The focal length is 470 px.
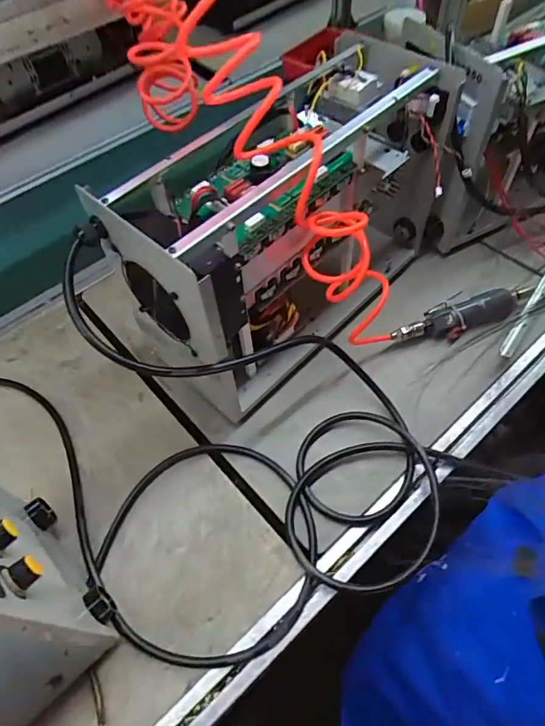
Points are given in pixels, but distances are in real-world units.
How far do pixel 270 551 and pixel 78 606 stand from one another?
22.2 centimetres

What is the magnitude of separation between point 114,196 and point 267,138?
0.236 metres

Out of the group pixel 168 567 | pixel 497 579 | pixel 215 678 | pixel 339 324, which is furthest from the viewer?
pixel 339 324

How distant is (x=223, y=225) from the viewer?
45.9 centimetres

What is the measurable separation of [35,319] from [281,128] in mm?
512

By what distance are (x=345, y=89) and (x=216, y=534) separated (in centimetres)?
61.8

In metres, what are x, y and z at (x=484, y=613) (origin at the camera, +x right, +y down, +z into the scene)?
(0.206, 0.243, 0.456)

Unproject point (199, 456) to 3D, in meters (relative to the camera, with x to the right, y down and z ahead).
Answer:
(-0.100, 0.129, 0.646)

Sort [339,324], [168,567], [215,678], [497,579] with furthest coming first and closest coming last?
[339,324], [168,567], [215,678], [497,579]

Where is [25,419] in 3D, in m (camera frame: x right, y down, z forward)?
(-0.369, 0.084, 0.704)

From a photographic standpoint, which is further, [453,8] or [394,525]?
[453,8]

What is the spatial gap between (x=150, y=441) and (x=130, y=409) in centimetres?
6.3

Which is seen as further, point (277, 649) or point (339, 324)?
point (339, 324)

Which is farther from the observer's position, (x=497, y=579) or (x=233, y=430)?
(x=233, y=430)

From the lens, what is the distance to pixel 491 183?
32.11 inches

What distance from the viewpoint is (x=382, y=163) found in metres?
0.606

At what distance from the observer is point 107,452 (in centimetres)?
66.8

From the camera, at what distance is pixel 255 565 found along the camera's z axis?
1.878 ft

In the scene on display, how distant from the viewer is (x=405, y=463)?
0.628 metres

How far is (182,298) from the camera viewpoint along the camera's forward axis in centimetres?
48.1

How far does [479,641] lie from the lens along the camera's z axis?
0.455 metres

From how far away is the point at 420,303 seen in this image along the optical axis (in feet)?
2.493

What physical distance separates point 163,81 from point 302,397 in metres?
0.511
